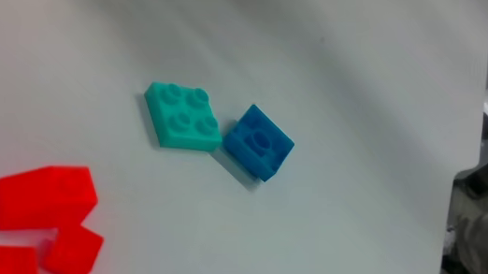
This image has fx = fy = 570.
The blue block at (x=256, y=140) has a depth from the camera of 29.8 centimeters.
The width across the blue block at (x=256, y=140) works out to 3.0 centimeters.
